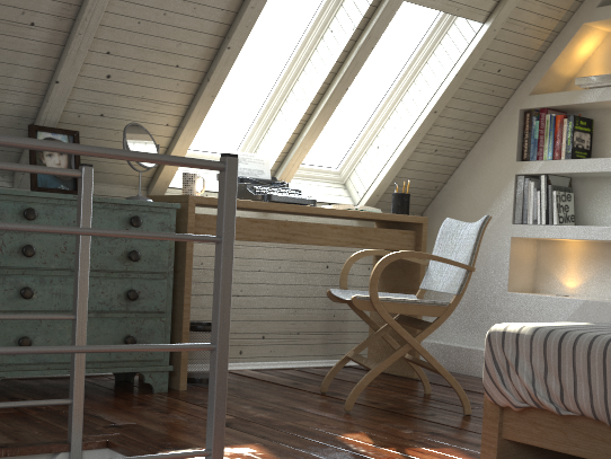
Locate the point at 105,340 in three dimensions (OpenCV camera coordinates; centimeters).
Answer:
(-77, 43, 390)

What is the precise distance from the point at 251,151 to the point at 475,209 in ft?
4.03

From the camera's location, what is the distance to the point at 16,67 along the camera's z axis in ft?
12.7

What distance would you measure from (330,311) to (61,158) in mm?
1786

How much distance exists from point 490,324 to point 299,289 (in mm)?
1017

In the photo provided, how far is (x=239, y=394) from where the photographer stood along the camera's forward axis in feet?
13.4

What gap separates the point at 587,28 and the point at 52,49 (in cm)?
249

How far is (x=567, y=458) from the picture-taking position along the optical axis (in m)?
2.76

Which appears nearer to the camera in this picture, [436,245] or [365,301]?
[365,301]

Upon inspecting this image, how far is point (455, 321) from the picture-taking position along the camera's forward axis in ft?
17.5

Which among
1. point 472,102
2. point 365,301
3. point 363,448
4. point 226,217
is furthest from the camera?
point 472,102

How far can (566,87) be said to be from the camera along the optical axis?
16.6 ft

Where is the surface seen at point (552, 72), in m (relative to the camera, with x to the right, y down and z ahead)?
(1.24, -0.79, 4.94)

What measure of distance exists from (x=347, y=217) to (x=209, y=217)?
0.73 metres

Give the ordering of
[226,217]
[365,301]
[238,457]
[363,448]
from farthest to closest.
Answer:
[365,301] > [363,448] > [238,457] > [226,217]

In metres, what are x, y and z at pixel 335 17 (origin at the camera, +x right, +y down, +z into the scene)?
(0.14, -0.93, 4.48)

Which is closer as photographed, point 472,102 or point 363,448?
point 363,448

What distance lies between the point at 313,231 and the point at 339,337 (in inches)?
36.7

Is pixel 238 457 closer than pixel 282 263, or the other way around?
pixel 238 457

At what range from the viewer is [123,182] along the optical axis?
4.55 meters

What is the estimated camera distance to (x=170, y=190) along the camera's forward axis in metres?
4.69

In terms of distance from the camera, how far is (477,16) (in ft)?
15.0

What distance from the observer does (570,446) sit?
94.6 inches
